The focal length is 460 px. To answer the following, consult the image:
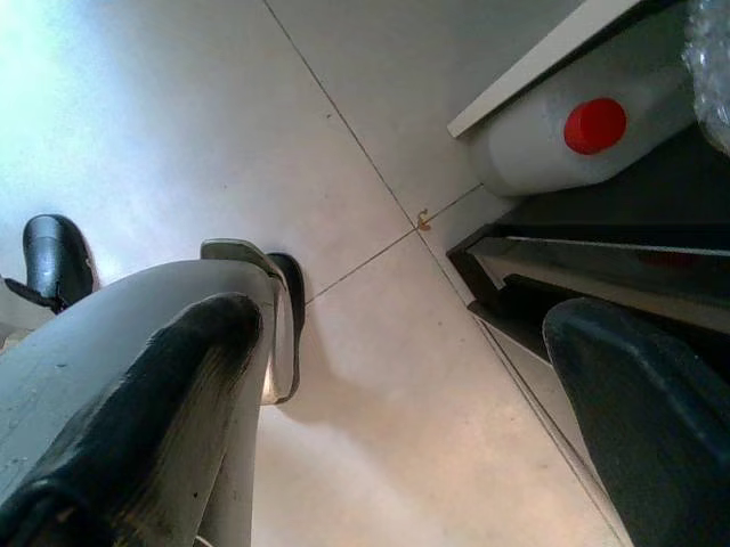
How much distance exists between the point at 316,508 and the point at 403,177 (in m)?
0.484

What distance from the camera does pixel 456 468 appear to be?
26.42 inches

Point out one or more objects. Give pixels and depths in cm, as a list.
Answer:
- red cap [593, 127]: 38.0 cm

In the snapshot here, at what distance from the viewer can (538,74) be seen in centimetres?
36.8

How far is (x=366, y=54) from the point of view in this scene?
1.896 ft

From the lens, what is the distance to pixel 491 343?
25.60 inches

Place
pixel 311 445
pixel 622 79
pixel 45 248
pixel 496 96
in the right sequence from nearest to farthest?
pixel 622 79, pixel 496 96, pixel 45 248, pixel 311 445

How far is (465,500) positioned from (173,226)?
0.566m

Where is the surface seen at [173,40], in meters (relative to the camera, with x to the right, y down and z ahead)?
(-0.232, -0.274, 0.553)

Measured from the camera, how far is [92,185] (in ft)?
1.863

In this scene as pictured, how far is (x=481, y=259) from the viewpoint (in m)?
0.537

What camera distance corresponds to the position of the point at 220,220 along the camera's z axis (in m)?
0.591

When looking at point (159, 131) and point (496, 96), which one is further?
point (159, 131)

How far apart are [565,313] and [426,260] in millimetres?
536

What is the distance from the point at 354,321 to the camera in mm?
630

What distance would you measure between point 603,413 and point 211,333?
0.070 metres

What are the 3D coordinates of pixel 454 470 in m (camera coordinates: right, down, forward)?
(0.129, 0.295, 0.671)

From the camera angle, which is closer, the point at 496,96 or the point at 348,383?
the point at 496,96
